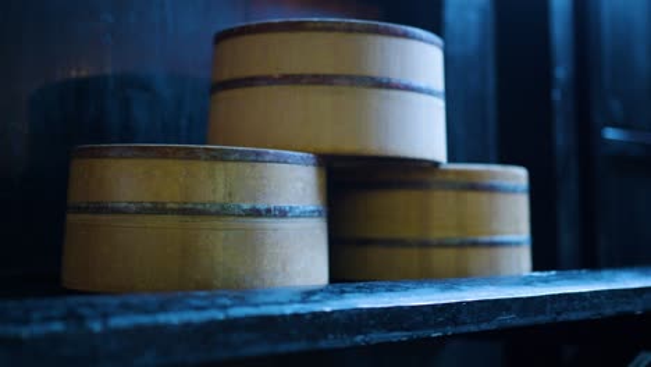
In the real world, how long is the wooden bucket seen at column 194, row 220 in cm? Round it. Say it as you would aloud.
Twenty-two centimetres
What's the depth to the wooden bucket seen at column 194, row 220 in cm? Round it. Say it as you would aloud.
One hundred centimetres
